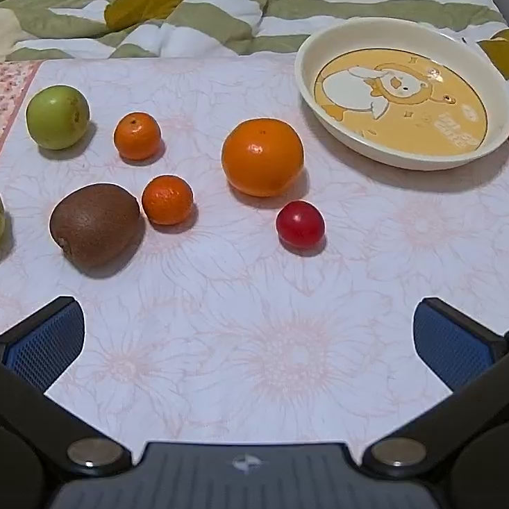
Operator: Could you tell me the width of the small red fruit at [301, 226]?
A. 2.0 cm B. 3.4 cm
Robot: B. 3.4 cm
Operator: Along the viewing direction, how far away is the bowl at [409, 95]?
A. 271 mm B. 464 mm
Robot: B. 464 mm
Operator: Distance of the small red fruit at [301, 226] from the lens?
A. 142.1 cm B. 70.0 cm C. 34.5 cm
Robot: C. 34.5 cm
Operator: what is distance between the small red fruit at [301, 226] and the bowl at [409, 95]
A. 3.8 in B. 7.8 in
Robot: B. 7.8 in
